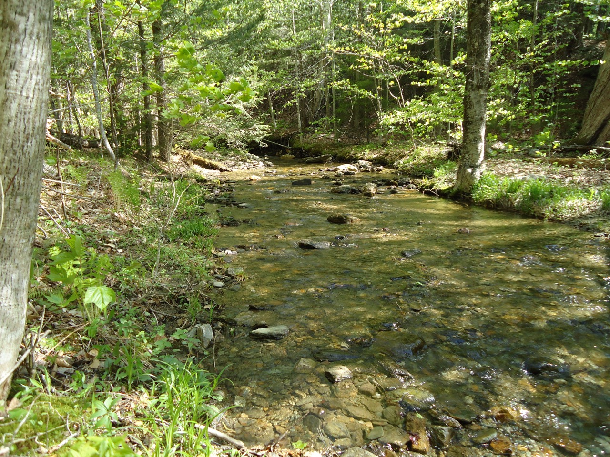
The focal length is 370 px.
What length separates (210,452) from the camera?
2.20 meters

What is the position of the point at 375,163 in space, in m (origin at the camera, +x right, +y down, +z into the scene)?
(3.66, -3.36, 19.30)

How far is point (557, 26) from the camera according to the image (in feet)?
52.6

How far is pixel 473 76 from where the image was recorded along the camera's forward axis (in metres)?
9.43

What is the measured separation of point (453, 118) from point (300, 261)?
342 inches

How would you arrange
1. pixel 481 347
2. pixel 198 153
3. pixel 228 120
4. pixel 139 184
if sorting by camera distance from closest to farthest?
pixel 481 347, pixel 139 184, pixel 228 120, pixel 198 153

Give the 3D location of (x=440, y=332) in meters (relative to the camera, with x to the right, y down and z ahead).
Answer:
(1.47, 1.13, 4.04)

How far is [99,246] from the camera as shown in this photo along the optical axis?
496cm

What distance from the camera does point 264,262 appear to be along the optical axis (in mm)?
6113

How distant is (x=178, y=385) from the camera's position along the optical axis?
2.75 meters

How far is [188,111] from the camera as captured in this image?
3215mm

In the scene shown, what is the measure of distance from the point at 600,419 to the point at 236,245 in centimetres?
551

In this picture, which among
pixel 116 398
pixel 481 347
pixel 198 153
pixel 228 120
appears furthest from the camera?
pixel 198 153

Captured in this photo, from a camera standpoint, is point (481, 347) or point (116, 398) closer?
point (116, 398)

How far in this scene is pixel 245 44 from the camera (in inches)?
549

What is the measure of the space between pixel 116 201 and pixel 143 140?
8.63 m

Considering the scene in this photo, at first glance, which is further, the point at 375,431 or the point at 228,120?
the point at 228,120

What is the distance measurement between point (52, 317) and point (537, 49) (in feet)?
58.1

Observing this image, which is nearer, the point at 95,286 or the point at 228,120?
the point at 95,286

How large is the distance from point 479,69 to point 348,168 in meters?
8.50

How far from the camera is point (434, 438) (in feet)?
8.80

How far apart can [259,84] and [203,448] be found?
17.7 m

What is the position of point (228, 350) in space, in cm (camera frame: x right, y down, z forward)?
(-76, 121, 370)
